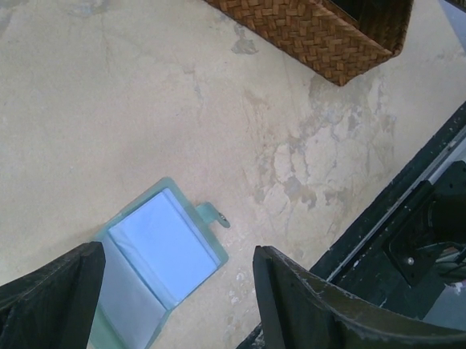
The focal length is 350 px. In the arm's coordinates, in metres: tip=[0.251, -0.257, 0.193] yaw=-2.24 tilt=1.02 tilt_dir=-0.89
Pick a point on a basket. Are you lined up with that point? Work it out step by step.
Basket: at (340, 44)
Going straight down, the gripper lands at: (121, 247)
Gap right in the picture ≈ 0.217 m
Gap up in the picture ≈ 0.215 m
Picture right, in the arm's axes = (cos(yaw), sin(yaw)) = (cos(-2.24), sin(-2.24)) = (-0.620, -0.784)
Picture up, in the arm's axes = (-sin(yaw), cos(yaw)) = (0.784, -0.620)
Move = gap right * picture right + gap up * picture up = 0.217 * (-0.620, -0.784) + 0.215 * (0.784, -0.620) = (0.034, -0.303) m
Target = tip + move = (0.251, -0.257) + (0.034, -0.303) = (0.285, -0.560) m
Distance to move = sqrt(0.034^2 + (-0.303)^2) = 0.305 m
Lined up (within 0.02 m)? 0.305 >= 0.02, so no
